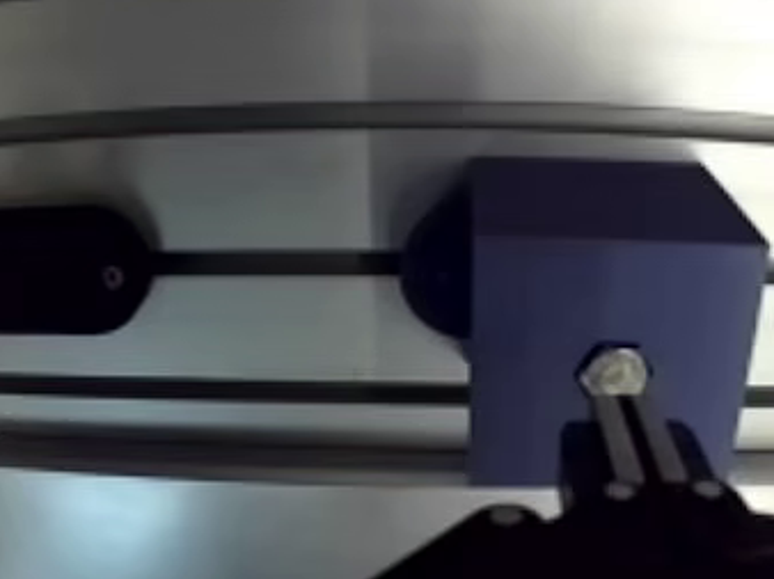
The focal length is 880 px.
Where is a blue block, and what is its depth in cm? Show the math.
Location: (619, 248)
Edge pixels: (472, 322), (756, 317)
Span in the image = √((756 - 472)² + (322 - 317)²) = 284 px
True span ≈ 7.3 cm
Distance from the camera = focal length · true span / span in the image = 880 · 7.3 / 284 = 22.6 cm
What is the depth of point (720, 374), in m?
0.23
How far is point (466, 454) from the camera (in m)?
0.32
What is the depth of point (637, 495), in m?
0.14
